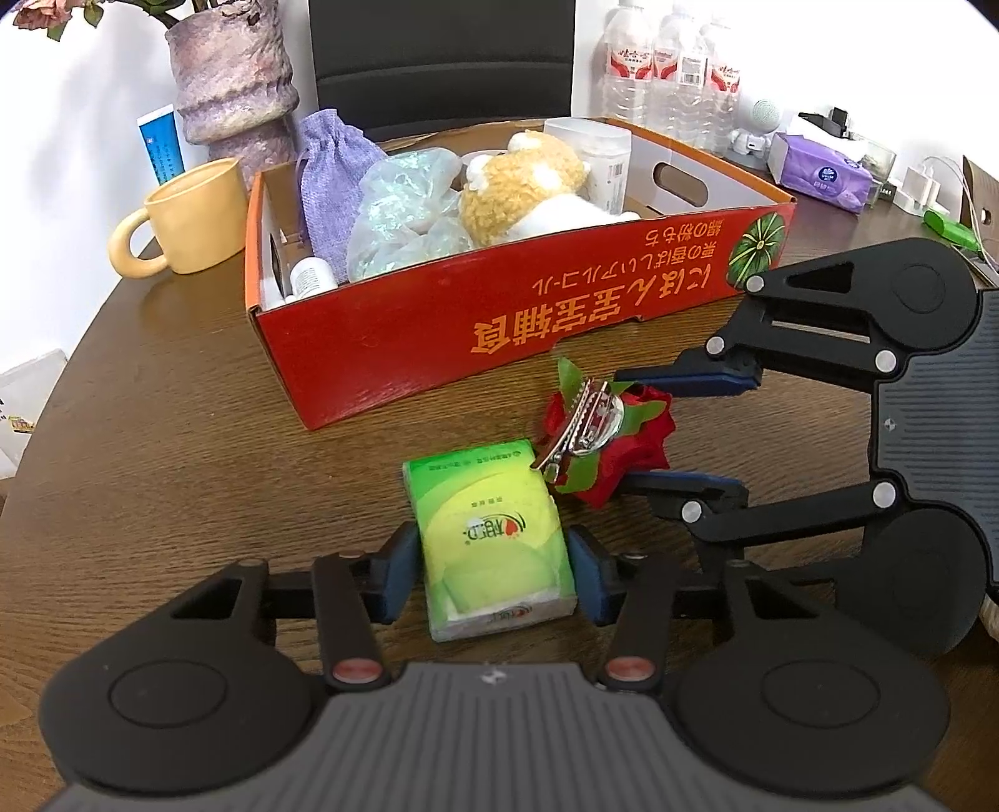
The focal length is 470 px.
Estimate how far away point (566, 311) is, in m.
0.225
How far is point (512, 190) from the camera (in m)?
0.235
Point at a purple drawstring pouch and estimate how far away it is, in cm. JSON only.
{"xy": [334, 159], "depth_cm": 28.2}
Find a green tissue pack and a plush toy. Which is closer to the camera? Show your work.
Green tissue pack: at (497, 571), depth ~ 13.7 cm
Plush toy: at (518, 193), depth ~ 23.6 cm
Compare the depths: 13.7 < 23.6
Answer: green tissue pack
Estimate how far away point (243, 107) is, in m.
0.330
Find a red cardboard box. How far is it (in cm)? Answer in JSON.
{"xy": [355, 348], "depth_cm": 18.6}
